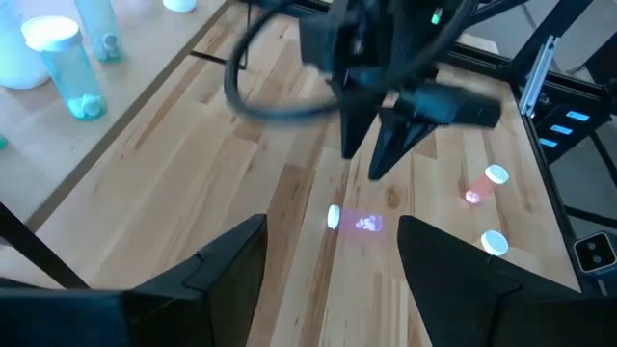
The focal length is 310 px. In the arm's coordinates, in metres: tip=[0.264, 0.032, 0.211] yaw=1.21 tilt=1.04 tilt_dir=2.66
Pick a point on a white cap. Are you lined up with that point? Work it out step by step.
White cap: pixel (52, 35)
Spot straight below the gripper: below the image
Error right in the image ≈ -0.153 m
Error up in the image ≈ 0.116 m
Image right, in the arm's axes = (cos(yaw), sin(yaw)) = (cos(1.21), sin(1.21)) = (0.353, 0.936)
Image up, in the arm's axes = (-sin(yaw), cos(yaw)) = (-0.936, 0.353)
Move = error right · image right + error up · image up = -0.153 · (0.353, 0.936) + 0.116 · (-0.936, 0.353) = (-0.163, -0.102) m
New position = tip + move = (0.264, 0.032) + (-0.163, -0.102) = (0.101, -0.070) m
Distance to move = √((-0.163)² + (-0.102)²) = 0.192 m
Lined up (within 0.02 m)? 0.192 ≥ 0.02, so no
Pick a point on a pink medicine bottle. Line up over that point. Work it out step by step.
Pink medicine bottle: pixel (496, 176)
Spot straight below the gripper: below the image
Error right in the image ≈ 0.262 m
Error up in the image ≈ 0.194 m
Image right, in the arm's axes = (cos(yaw), sin(yaw)) = (cos(1.21), sin(1.21)) = (0.353, 0.936)
Image up, in the arm's axes = (-sin(yaw), cos(yaw)) = (-0.936, 0.353)
Move = error right · image right + error up · image up = 0.262 · (0.353, 0.936) + 0.194 · (-0.936, 0.353) = (-0.089, 0.314) m
New position = tip + move = (0.264, 0.032) + (-0.089, 0.314) = (0.175, 0.346) m
Distance to move = √((-0.089)² + 0.314²) = 0.326 m
Lined up to begin with (within 0.02 m)? 0.326 ≥ 0.02, so no
